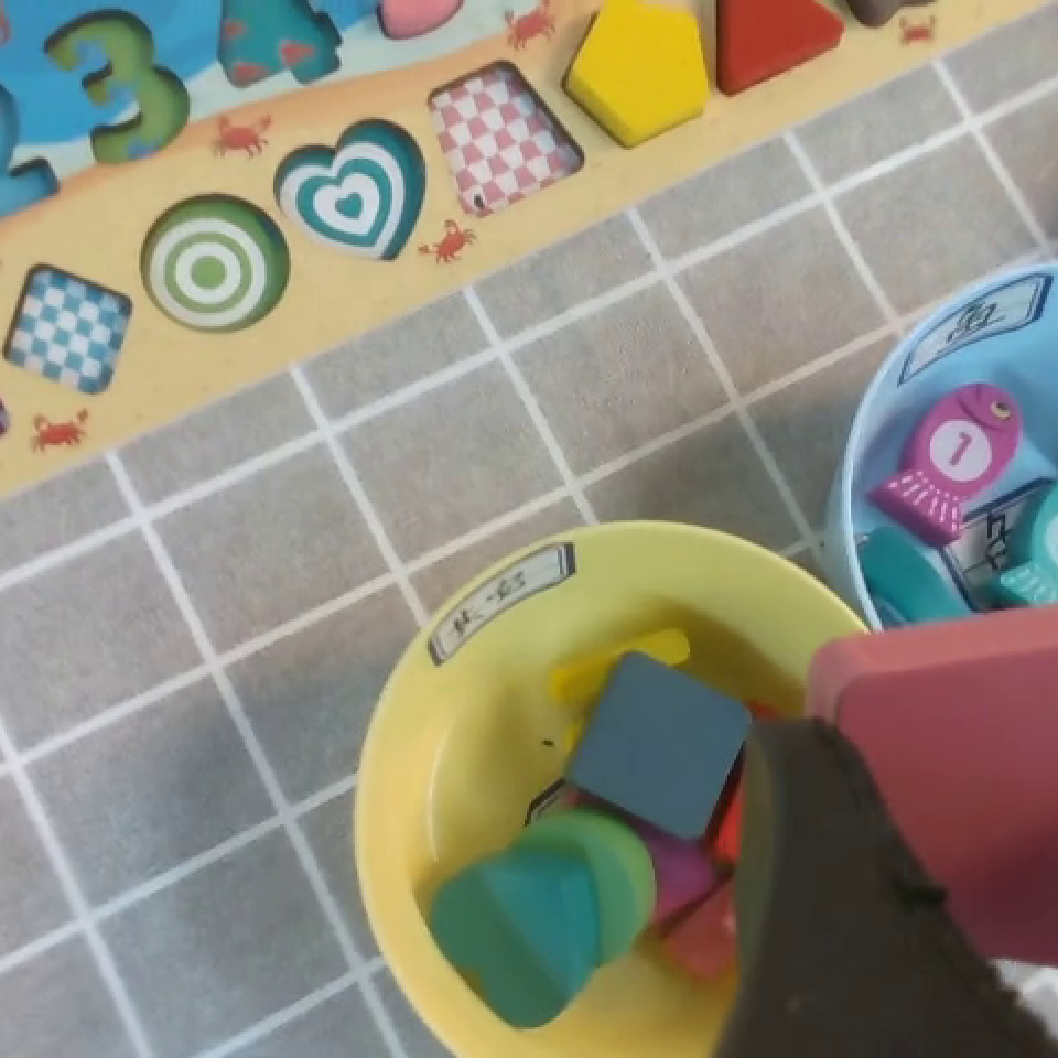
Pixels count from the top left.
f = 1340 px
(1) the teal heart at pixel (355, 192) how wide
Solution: 1.4 in
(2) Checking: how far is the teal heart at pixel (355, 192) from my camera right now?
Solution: 13.0 in
